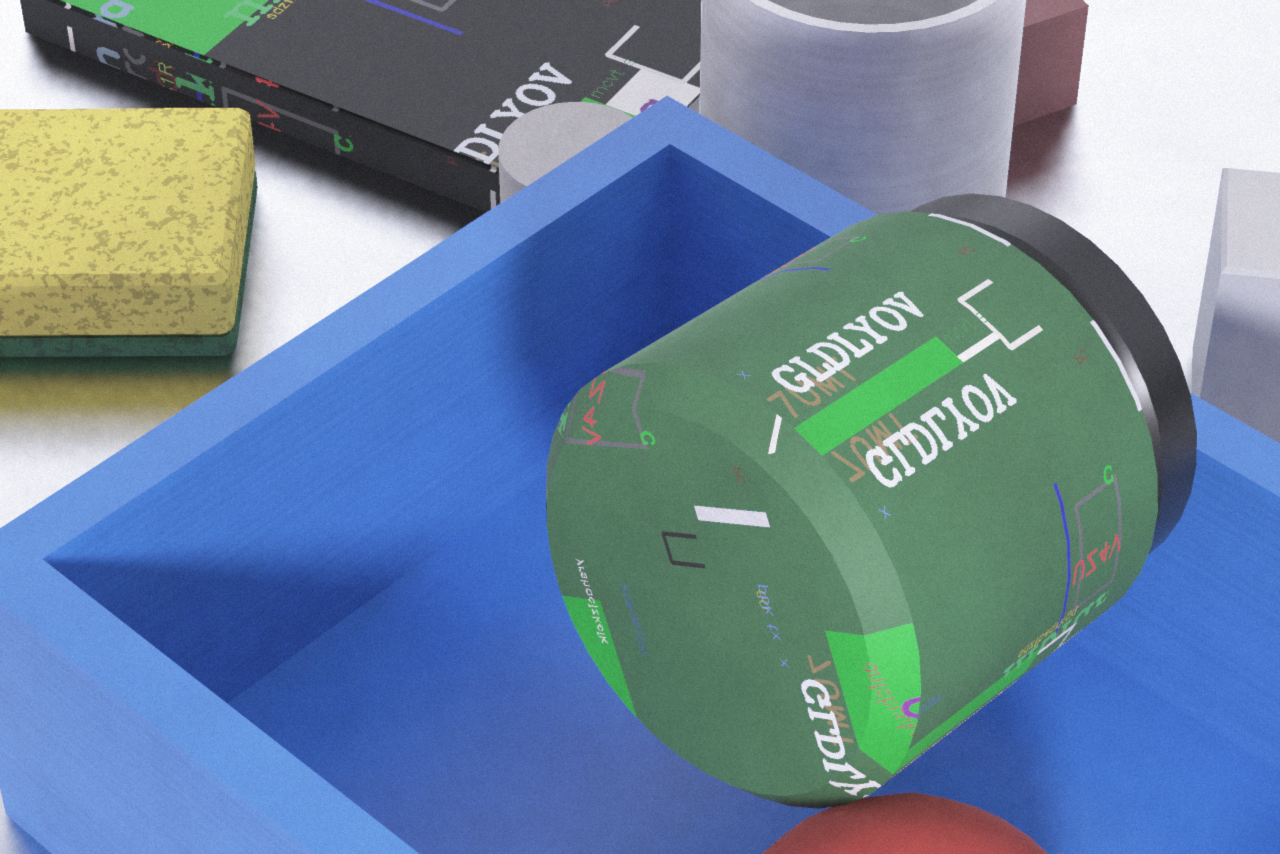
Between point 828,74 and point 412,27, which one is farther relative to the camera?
point 412,27

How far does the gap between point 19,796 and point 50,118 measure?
208 millimetres

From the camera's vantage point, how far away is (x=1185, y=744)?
2.098ft

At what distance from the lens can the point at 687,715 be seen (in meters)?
0.56

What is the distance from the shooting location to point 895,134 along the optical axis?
2.285 ft

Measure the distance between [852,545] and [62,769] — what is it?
17.5cm

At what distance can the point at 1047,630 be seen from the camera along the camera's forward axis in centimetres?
55.0

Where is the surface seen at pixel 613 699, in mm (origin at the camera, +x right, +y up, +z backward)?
(-6, -58, -649)

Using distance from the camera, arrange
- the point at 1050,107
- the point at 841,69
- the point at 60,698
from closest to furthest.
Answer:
the point at 60,698
the point at 841,69
the point at 1050,107

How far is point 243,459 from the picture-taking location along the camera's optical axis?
611mm

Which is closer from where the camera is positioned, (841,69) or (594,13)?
(841,69)

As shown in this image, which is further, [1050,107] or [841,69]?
[1050,107]

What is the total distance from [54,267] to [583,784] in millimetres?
189

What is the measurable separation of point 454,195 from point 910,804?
28.4 cm

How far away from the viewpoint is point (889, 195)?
709 millimetres

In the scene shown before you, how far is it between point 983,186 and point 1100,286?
0.537 feet

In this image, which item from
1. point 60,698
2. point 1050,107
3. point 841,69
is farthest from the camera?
point 1050,107

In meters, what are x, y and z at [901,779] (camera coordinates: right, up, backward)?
(0.054, -0.073, -0.632)

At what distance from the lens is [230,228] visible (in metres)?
0.73

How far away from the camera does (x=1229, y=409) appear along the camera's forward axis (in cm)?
69.5

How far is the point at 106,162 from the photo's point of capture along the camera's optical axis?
2.449 ft

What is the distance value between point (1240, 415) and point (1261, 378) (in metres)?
0.01

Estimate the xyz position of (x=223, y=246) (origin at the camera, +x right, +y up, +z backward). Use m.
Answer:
(-0.099, 0.043, -0.724)
